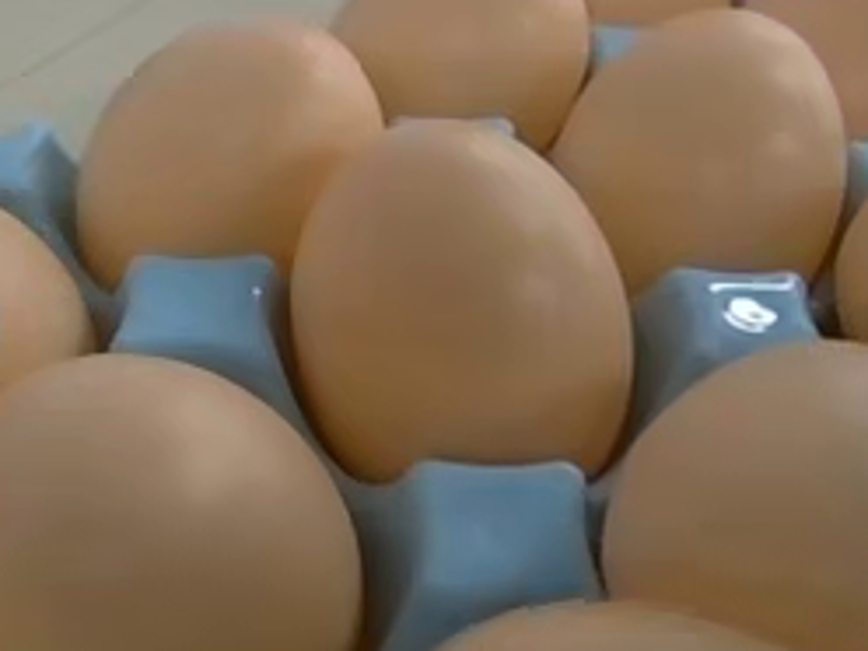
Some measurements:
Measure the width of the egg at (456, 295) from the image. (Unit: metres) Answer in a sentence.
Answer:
The true width of the egg at (456, 295) is 0.038 metres.
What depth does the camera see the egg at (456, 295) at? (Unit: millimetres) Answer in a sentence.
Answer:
The z-distance from the camera to the egg at (456, 295) is 147 millimetres.
